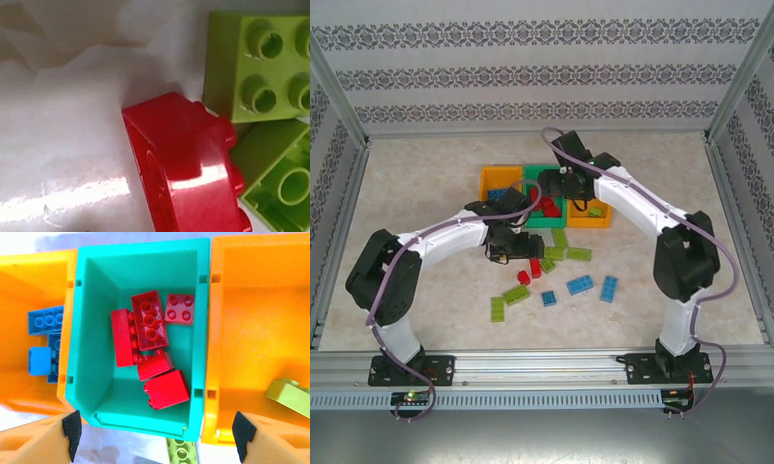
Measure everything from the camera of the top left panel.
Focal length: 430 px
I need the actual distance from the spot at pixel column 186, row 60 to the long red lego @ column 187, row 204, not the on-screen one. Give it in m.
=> Around 0.047 meters.
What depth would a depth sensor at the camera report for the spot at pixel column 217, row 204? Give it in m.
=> 0.119 meters from the camera.
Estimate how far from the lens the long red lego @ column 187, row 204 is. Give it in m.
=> It's about 0.116 meters away.
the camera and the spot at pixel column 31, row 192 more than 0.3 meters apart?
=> No
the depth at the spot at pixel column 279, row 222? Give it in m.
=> Depth: 0.147 meters.
